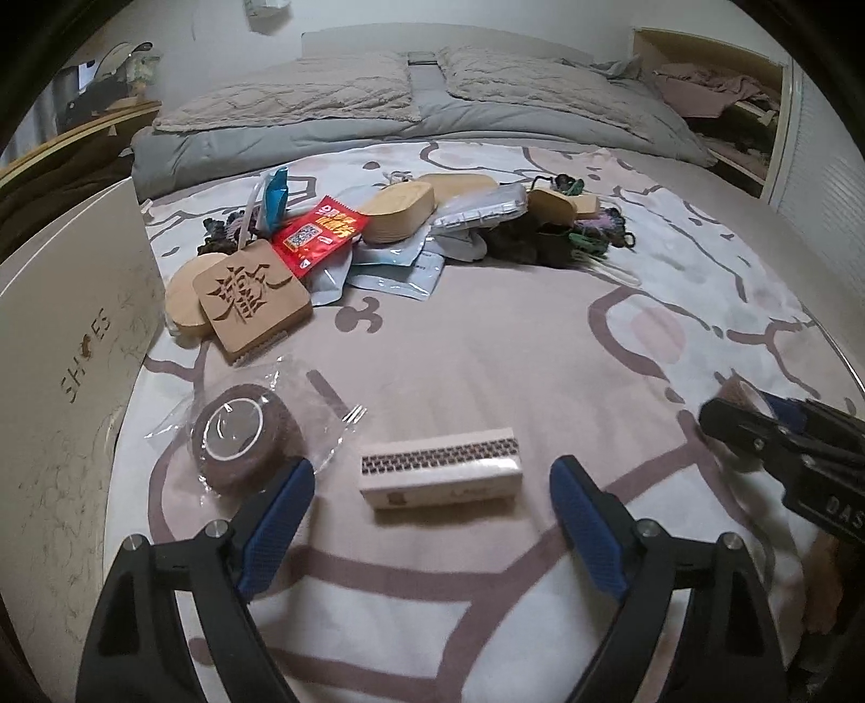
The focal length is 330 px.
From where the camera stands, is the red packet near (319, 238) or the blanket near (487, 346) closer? the blanket
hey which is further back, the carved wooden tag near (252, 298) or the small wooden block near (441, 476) the carved wooden tag
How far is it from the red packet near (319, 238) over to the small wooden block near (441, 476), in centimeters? 18.2 centimeters
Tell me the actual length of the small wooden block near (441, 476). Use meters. 0.055 meters
